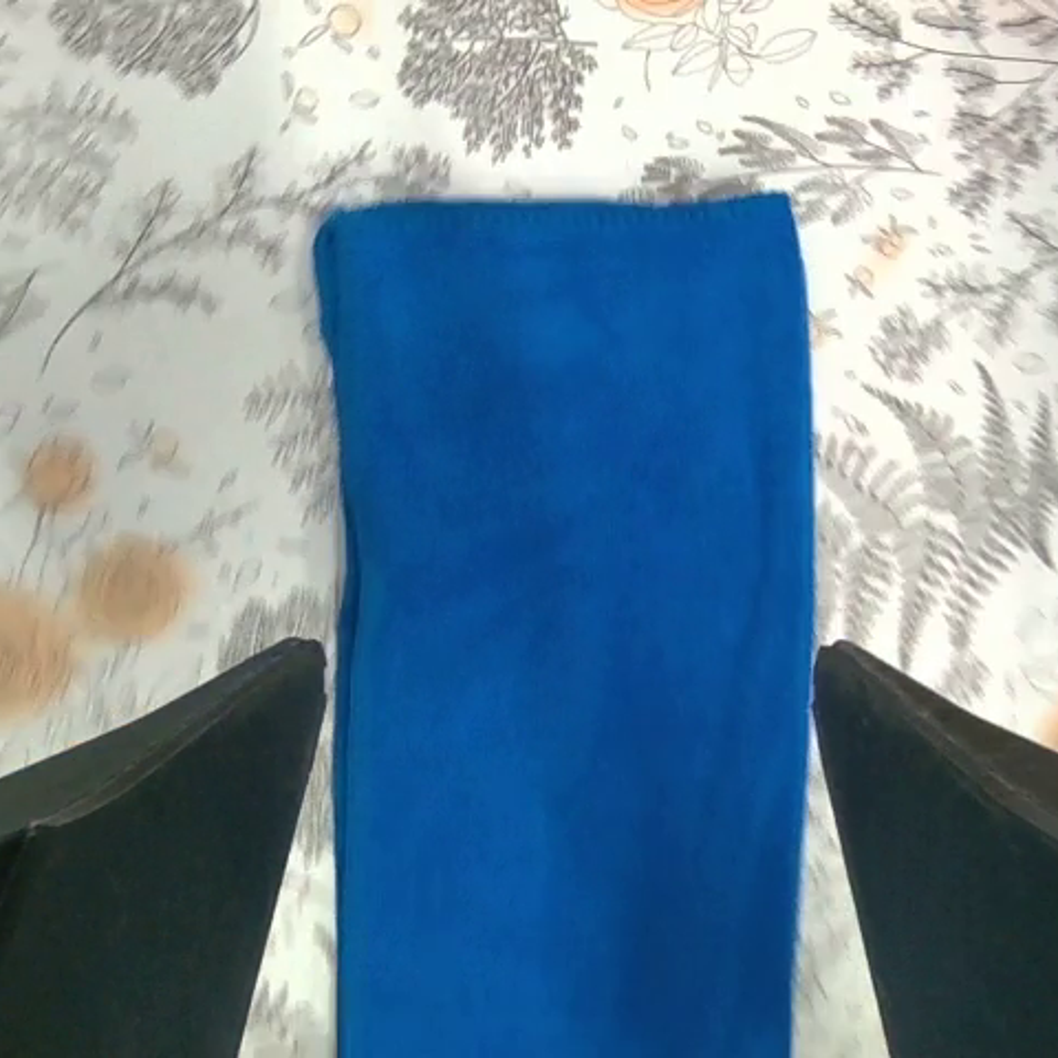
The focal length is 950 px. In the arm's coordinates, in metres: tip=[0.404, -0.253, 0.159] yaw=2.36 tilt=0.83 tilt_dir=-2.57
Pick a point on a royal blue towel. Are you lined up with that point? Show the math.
Royal blue towel: at (569, 336)
Going straight down, the gripper lands at: (465, 568)
Gap right in the picture ≈ 0.032 m
Gap up in the picture ≈ 0.071 m
Picture right, in the arm's axes = (cos(yaw), sin(yaw)) = (cos(2.36), sin(2.36)) = (-0.710, 0.704)
Picture up, in the arm's axes = (-sin(yaw), cos(yaw)) = (-0.704, -0.710)
Move = gap right · picture right + gap up · picture up = 0.032 · (-0.710, 0.704) + 0.071 · (-0.704, -0.710) = (-0.073, -0.028) m
Target = tip + move = (0.404, -0.253) + (-0.073, -0.028) = (0.331, -0.281) m
Length of the move = √((-0.073)² + (-0.028)²) = 0.078 m
Lined up (within 0.02 m)? 0.078 ≥ 0.02, so no
